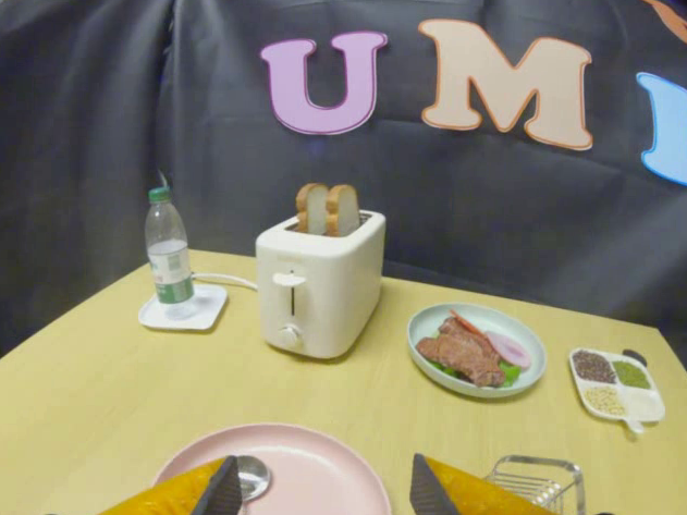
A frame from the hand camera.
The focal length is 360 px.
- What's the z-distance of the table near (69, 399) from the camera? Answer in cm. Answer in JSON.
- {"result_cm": 33.6}
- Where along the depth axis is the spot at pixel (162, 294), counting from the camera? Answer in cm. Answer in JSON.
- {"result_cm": 51.9}
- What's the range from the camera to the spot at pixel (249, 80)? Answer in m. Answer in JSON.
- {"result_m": 0.748}
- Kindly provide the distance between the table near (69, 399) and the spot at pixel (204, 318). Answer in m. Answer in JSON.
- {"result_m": 0.262}
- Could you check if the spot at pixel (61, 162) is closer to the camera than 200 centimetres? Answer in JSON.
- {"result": true}
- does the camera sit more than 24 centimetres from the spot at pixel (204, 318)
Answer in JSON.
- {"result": true}
